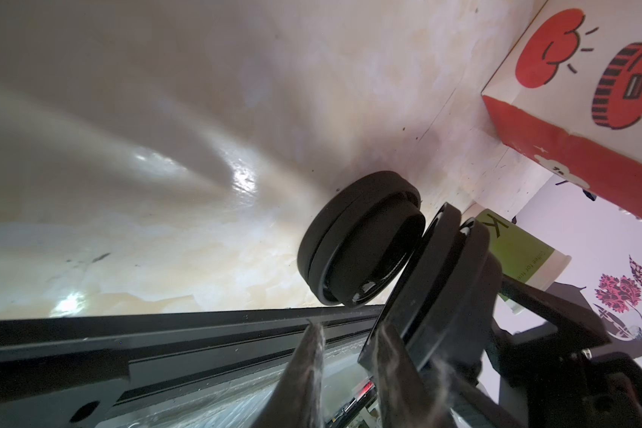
1. If the held lid @ (x=449, y=282) were knocked straight sideways toward the farther of the photo's left and right edges, which edge would it head for, left or right? Return JSON.
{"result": "left"}
2. Is the held lid @ (x=449, y=282) most distant from the left or right edge of the photo? Return JSON.
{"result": "left"}
